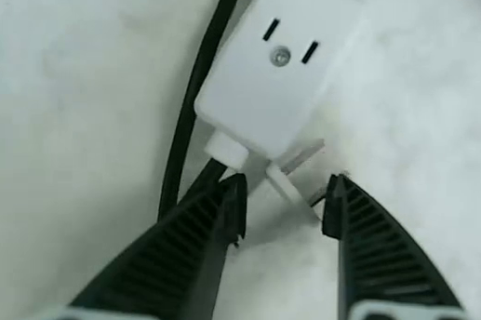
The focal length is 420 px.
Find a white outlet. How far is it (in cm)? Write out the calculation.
Pixel: (264, 85)
Edge pixels: (233, 32), (326, 87)
Size in the image = sqrt((326 - 233)**2 + (87 - 32)**2) = 108 px
True size ~ 3.1 cm
Depth = focal length * true size / size in the image = 420 * 3.1 / 108 = 12.1 cm
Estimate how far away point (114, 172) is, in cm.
14.8
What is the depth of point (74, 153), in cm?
15.0
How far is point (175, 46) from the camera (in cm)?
14.5
